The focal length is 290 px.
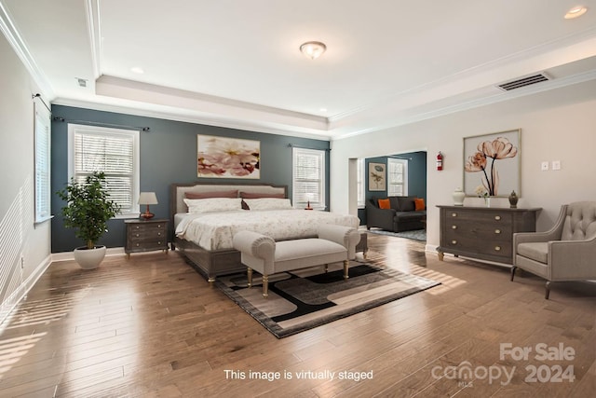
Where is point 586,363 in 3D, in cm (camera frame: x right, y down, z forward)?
(187, 106, 190)

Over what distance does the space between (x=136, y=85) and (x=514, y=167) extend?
5.80 metres

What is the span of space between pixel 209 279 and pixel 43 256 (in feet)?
8.33

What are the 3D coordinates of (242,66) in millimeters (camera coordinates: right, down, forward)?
(-736, -1757, 3908)

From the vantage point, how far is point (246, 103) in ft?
18.4

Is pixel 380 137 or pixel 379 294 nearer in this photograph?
pixel 379 294

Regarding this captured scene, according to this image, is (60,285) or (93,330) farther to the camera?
(60,285)

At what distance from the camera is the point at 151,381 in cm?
171

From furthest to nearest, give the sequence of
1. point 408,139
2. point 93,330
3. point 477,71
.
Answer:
1. point 408,139
2. point 477,71
3. point 93,330

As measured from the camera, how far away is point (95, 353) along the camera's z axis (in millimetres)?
2004

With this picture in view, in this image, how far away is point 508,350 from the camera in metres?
2.04

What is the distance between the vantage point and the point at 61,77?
12.2 feet

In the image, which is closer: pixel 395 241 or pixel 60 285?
pixel 60 285

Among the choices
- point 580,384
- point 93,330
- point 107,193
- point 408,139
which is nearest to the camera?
point 580,384

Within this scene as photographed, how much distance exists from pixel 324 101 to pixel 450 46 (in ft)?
7.98

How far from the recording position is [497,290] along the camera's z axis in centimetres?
328

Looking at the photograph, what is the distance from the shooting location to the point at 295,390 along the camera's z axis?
1650 millimetres

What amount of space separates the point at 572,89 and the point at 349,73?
281 centimetres

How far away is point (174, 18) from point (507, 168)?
4.74 metres

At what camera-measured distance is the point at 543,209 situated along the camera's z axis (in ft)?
13.1

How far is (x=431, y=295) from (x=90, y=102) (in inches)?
224

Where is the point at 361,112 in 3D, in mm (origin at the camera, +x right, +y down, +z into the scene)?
(1277, -1734, 5887)

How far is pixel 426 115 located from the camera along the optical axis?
5367mm
